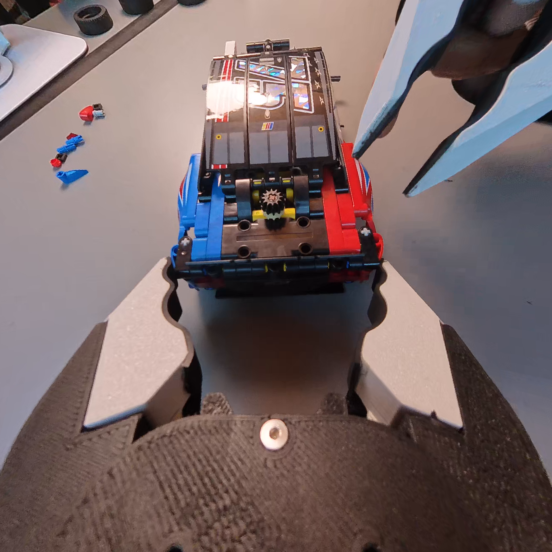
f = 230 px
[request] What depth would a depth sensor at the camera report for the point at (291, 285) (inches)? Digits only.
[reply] 5.5
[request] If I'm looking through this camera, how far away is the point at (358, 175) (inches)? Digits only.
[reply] 5.5
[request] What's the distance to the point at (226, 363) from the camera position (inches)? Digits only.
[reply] 5.8
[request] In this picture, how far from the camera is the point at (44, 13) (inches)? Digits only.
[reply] 13.2
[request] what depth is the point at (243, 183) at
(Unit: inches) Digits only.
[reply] 4.9
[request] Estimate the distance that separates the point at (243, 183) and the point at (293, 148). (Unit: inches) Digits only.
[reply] 1.3
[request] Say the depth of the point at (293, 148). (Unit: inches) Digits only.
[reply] 5.0
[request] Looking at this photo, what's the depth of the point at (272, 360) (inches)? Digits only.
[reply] 5.7
